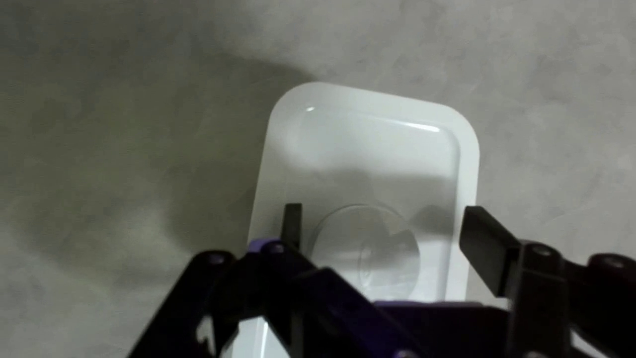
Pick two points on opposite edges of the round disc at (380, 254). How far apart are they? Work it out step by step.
Actual span ≈ 5.3 cm
Edge pixels: (325, 218), (417, 279)
Span in the image = √((417 − 325)² + (279 − 218)²) = 110 px
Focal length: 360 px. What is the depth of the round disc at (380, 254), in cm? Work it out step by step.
Distance = focal length × actual span ÷ span in the image = 360 × 5.3 ÷ 110 = 17.3 cm
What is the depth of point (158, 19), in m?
0.32
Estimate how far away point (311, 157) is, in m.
0.17
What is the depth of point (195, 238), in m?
0.32
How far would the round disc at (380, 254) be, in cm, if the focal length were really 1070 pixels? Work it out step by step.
Distance = focal length × actual span ÷ span in the image = 1070 × 5.3 ÷ 110 = 51.6 cm
